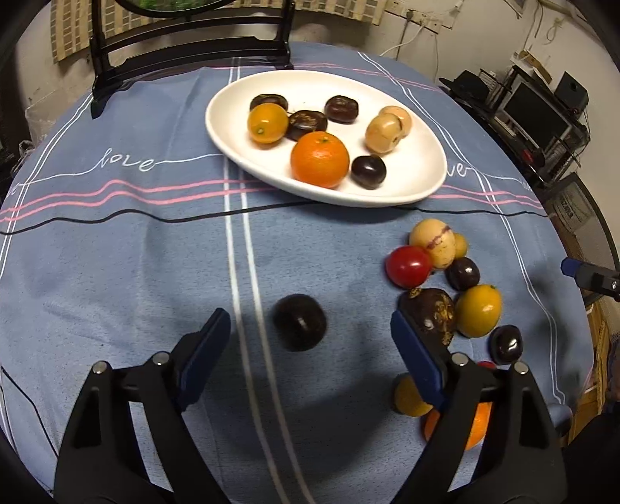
Hey, how would you shift the white plate at [416, 165] so it ends up where the dark red tomato at [407, 264] is? Use the camera's left/right, up/down and forward/back. Report lengths in cm. left 5.2 centimetres / down 10.1 centimetres / back 8.2 centimetres
Would you say the white plate at [416, 165] is closer to the viewer than the dark fruit at [300, 321], or farther from the viewer? farther
Given that the white plate at [416, 165] won't move, must the dark fruit at [300, 321] go left or right to reach it? right
Is the dark fruit at [300, 321] narrow enough for the fingers, given they open to 6.9 centimetres? yes
